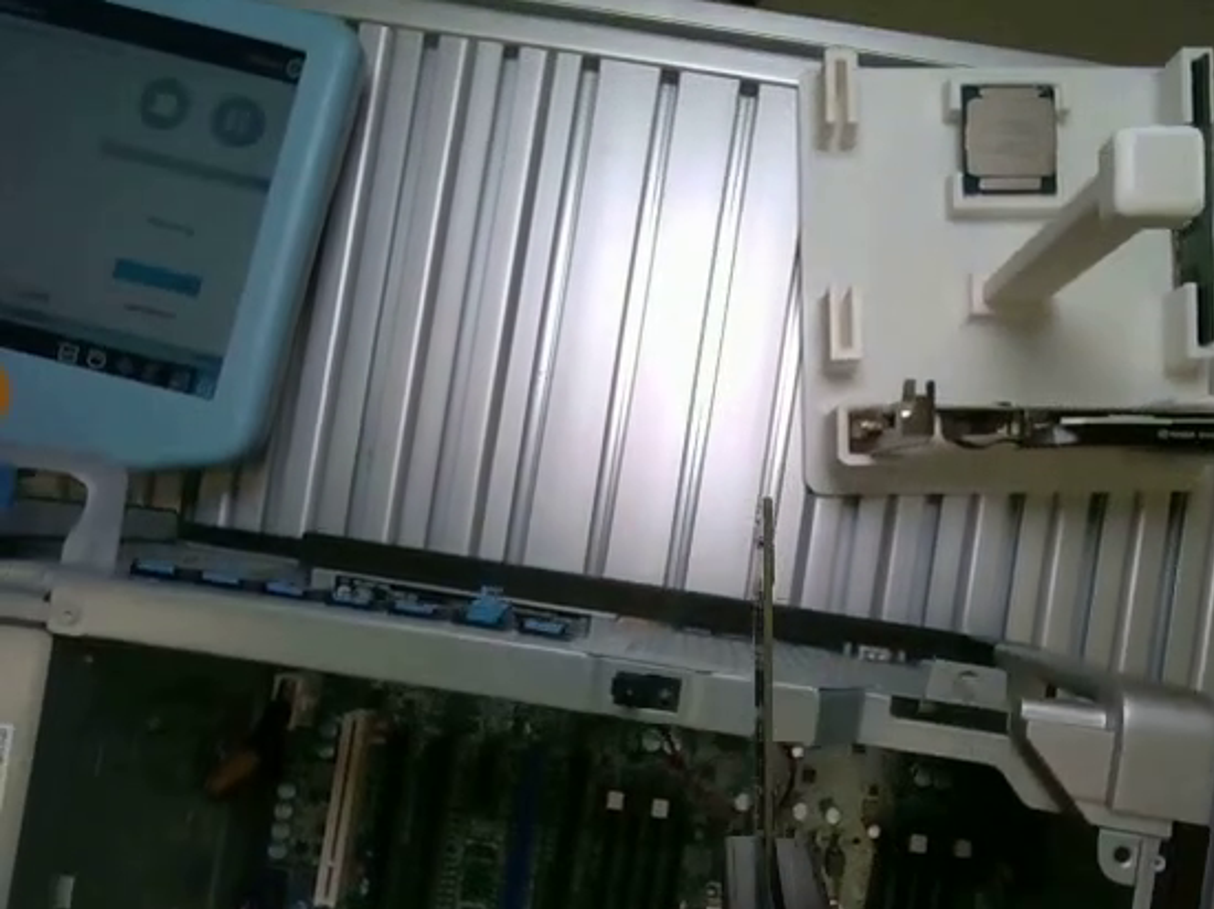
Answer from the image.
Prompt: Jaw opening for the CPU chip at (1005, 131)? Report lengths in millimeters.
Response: About 45 mm.

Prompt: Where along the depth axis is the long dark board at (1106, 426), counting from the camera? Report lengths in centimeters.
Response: It's about 34.4 cm away.

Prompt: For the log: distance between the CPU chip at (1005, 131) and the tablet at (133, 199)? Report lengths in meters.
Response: Straight line: 0.403 m.

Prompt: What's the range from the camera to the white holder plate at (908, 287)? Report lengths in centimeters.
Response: The depth is 41.8 cm.

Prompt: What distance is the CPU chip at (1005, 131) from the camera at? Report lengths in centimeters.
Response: It's roughly 40.7 cm from the lens.

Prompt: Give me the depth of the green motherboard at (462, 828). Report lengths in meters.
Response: The depth is 0.398 m.

